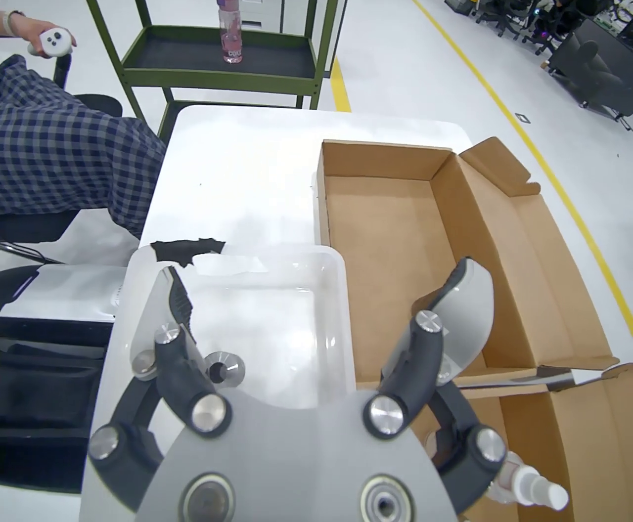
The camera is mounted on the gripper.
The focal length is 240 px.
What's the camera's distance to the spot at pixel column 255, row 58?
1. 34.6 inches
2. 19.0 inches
1. 34.6 inches
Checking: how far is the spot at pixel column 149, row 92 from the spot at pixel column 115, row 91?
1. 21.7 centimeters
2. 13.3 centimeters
1. 21.7 centimeters
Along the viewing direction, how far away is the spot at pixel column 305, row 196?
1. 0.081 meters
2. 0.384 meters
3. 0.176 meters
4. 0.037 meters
2. 0.384 meters
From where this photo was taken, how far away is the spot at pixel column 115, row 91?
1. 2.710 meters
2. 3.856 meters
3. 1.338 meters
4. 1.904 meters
3. 1.338 meters
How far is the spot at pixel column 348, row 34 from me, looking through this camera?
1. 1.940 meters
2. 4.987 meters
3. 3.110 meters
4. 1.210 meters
1. 1.940 meters
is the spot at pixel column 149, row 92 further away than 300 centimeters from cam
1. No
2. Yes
1. No
